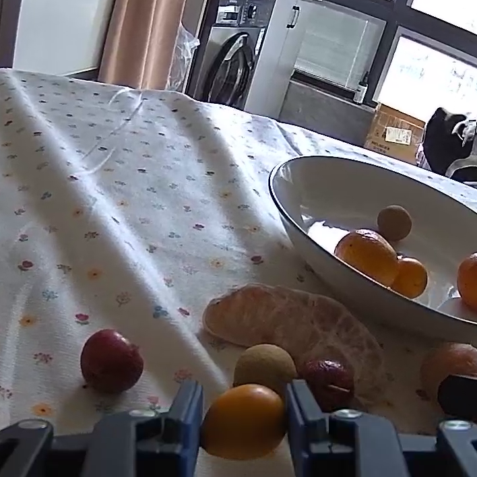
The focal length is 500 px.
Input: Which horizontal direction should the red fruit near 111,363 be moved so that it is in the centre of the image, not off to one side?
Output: right
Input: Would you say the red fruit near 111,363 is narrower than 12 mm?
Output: no
